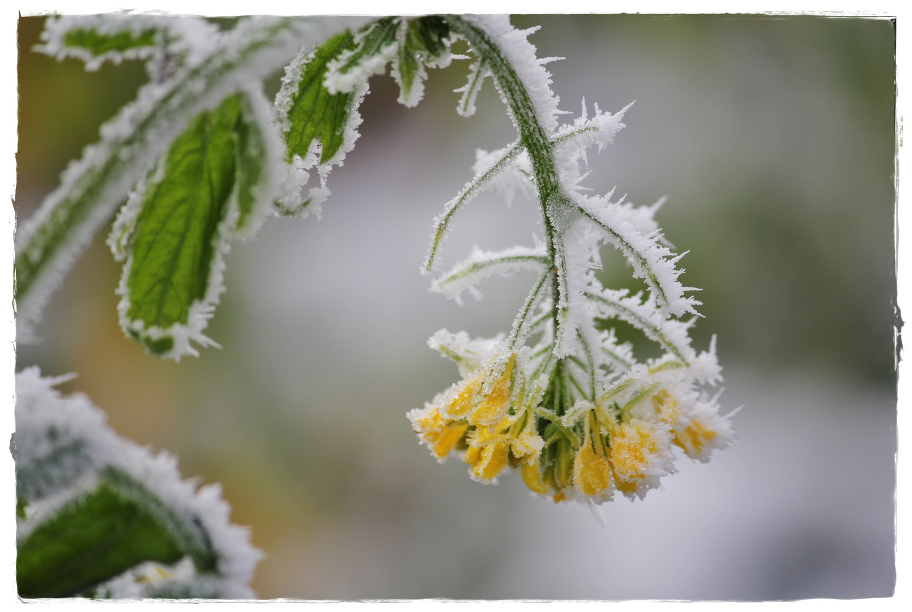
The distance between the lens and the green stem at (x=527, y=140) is 9.9 cm.
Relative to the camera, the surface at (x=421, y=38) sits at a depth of 9.7 cm.
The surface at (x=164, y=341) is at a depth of 9.4 cm.
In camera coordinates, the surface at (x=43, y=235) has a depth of 9.1 cm.
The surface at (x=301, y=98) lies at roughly 10.0 cm from the camera.
